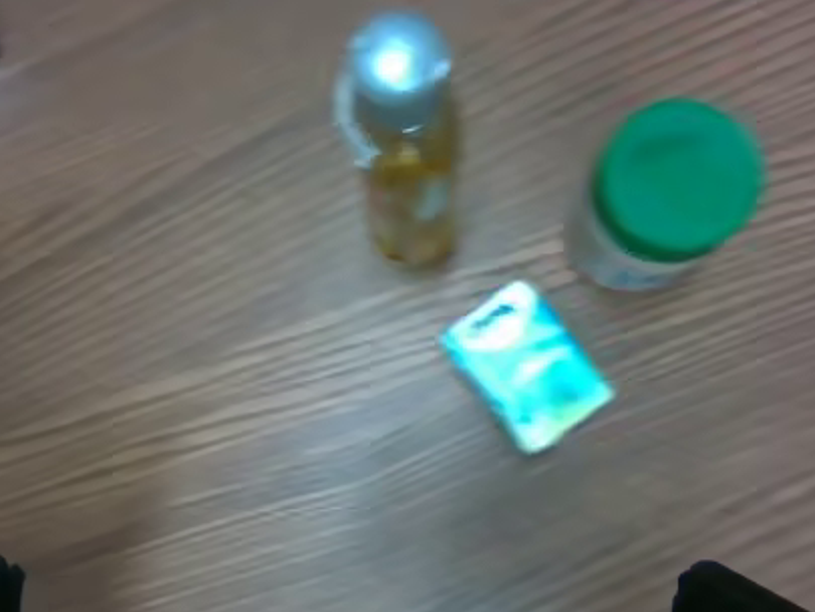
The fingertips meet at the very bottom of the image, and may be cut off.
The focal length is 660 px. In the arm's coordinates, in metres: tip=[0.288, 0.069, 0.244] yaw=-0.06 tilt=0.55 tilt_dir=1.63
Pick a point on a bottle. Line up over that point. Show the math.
Bottle: pixel (401, 143)
Spot straight below the gripper: (402, 475)
Error right in the image: about 0.003 m
Error up in the image: about 0.121 m
Image right, in the arm's axes = (cos(yaw), sin(yaw)) = (cos(-0.06), sin(-0.06)) = (0.998, -0.060)
Image up, in the arm's axes = (-sin(yaw), cos(yaw)) = (0.060, 0.998)
Move = error right * image right + error up * image up = 0.003 * (0.998, -0.060) + 0.121 * (0.060, 0.998) = (0.010, 0.121) m
New position = tip + move = (0.288, 0.069) + (0.010, 0.121) = (0.298, 0.190) m
Distance to move = sqrt(0.010^2 + 0.121^2) = 0.121 m
Lined up before the move (within 0.02 m)? 0.121 >= 0.02, so no
